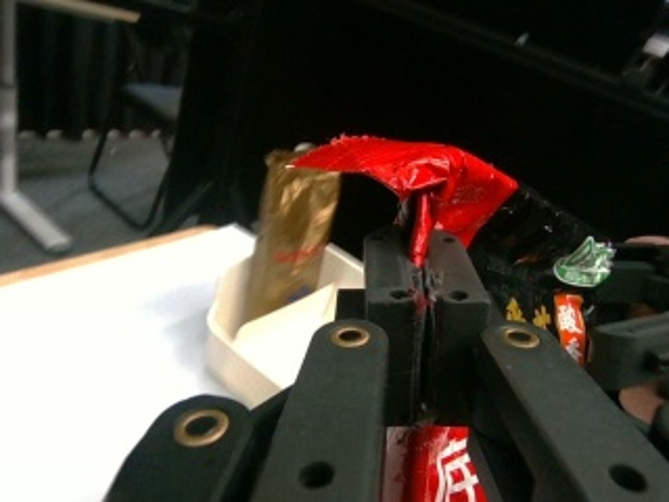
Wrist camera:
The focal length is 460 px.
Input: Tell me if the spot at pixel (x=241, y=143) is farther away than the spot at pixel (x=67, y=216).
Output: no
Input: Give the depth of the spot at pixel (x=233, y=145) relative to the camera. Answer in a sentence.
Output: Relative to the camera, the spot at pixel (x=233, y=145) sits at a depth of 1.39 m.
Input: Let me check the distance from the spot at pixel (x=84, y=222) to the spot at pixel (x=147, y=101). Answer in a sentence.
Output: The real-world distance between the spot at pixel (x=84, y=222) and the spot at pixel (x=147, y=101) is approximately 0.47 m.
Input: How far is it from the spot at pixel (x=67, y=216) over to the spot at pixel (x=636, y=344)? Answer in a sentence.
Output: distance from the spot at pixel (x=67, y=216) to the spot at pixel (x=636, y=344) is roughly 1.81 m
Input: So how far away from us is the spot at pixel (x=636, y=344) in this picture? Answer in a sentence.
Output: The z-distance from the camera to the spot at pixel (x=636, y=344) is 0.15 m.
